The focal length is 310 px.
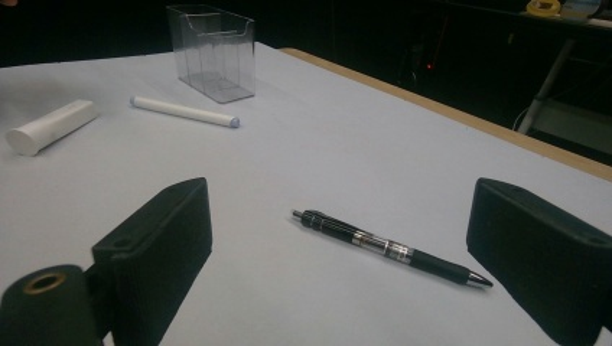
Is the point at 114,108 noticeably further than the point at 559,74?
No

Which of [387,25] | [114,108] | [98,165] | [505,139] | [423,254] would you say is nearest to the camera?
[423,254]

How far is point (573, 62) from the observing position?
1.476 metres

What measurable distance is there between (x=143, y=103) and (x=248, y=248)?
0.876 feet

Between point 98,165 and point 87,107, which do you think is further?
point 87,107

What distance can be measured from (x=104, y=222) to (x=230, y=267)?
105mm

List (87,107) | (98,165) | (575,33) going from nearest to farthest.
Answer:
(98,165) < (87,107) < (575,33)

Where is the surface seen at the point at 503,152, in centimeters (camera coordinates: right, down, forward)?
(23.8, -2.5, 37.7)

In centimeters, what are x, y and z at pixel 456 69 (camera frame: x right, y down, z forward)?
(98.3, -67.1, 203.4)

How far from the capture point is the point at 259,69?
1.817ft

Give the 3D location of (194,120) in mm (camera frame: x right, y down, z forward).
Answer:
(-134, -63, 376)

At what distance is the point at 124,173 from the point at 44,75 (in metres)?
0.307

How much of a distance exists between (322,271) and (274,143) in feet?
0.573

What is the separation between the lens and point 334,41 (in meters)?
1.665

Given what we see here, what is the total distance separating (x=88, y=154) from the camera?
0.301m

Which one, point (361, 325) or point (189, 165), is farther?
point (189, 165)

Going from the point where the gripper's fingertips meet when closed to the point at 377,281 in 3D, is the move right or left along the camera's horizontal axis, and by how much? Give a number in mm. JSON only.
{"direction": "right", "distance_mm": 39}

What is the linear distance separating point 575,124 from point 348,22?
1.189 meters

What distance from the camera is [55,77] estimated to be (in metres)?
0.447

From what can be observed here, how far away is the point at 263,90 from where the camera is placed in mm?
478

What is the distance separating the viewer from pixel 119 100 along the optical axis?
40.5 centimetres

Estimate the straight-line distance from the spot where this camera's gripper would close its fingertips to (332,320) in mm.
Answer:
107

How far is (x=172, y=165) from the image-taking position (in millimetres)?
297

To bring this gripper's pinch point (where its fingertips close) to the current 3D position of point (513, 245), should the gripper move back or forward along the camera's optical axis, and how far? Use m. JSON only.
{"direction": "back", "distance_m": 0.033}

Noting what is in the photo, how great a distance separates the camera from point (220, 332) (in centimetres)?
17.2

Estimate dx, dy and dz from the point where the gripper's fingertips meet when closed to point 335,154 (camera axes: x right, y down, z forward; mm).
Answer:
(23, -26, 227)

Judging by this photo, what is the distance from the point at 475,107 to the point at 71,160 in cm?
213.2
